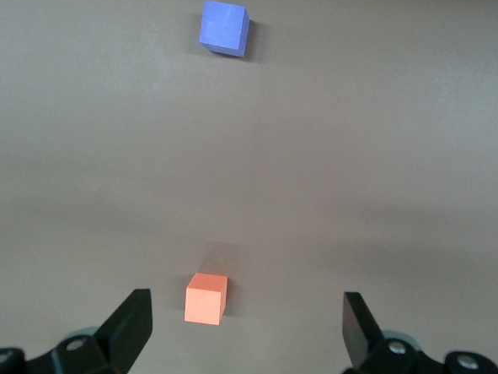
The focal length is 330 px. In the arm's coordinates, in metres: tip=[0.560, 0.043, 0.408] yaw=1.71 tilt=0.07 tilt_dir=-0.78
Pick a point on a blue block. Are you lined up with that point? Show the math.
Blue block: at (225, 21)
Going straight down, the gripper lands at: (275, 176)
Offset right in the picture ≈ -0.069 m
Offset up in the picture ≈ 0.237 m
Picture right, in the arm's axes = (cos(yaw), sin(yaw)) = (cos(1.71), sin(1.71)) = (-0.139, 0.990)
Picture up, in the arm's axes = (-sin(yaw), cos(yaw)) = (-0.990, -0.139)
Move = offset right × picture right + offset up × picture up = -0.069 × (-0.139, 0.990) + 0.237 × (-0.990, -0.139) = (-0.225, -0.101) m
Target = tip + move = (0.560, 0.043) + (-0.225, -0.101) = (0.335, -0.058) m
Distance to move = √((-0.225)² + (-0.101)²) = 0.247 m
Lined up (within 0.02 m)? 0.247 ≥ 0.02, so no
